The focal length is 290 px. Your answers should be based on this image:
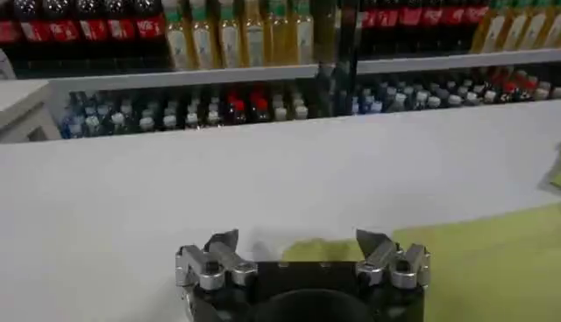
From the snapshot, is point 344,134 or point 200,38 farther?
point 200,38

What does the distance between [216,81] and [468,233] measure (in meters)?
0.78

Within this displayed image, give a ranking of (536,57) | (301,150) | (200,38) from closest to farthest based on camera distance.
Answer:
(301,150)
(200,38)
(536,57)

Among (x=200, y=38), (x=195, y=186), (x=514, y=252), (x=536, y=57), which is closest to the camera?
(x=514, y=252)

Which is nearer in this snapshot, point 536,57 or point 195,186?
point 195,186

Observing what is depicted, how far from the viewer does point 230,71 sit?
844mm

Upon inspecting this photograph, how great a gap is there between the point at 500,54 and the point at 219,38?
0.92m

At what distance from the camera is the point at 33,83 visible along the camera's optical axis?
0.58 metres

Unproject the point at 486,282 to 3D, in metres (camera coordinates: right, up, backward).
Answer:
(0.146, -0.083, -0.203)

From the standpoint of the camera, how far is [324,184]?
11.64 inches

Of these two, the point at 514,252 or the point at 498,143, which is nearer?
the point at 514,252

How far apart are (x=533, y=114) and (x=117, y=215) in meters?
0.56

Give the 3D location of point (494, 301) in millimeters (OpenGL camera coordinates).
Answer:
(143, -92, -192)

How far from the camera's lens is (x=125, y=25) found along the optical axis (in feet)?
2.50

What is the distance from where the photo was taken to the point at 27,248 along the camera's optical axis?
230 mm

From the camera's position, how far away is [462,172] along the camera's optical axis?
310mm

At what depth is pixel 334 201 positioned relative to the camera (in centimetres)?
27.4

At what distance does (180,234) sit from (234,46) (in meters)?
0.72

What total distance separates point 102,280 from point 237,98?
2.696ft

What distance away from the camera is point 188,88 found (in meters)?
1.09

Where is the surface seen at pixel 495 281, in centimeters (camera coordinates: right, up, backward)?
(15.2, -8.3, -20.4)

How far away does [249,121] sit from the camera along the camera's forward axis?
37.83 inches

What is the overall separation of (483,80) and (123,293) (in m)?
1.36
